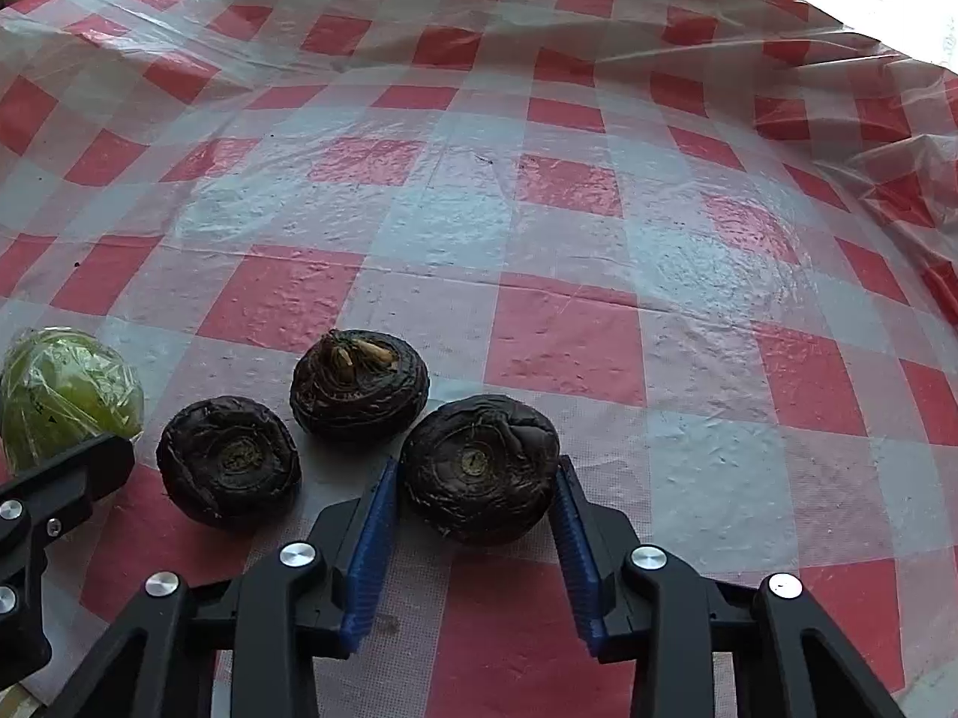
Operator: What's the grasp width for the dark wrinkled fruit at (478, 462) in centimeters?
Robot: Roughly 4.0 cm.
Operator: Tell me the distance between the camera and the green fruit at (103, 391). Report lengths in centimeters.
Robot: Roughly 10.5 cm.
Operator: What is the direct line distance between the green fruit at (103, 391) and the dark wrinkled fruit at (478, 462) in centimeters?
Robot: Roughly 11.4 cm.
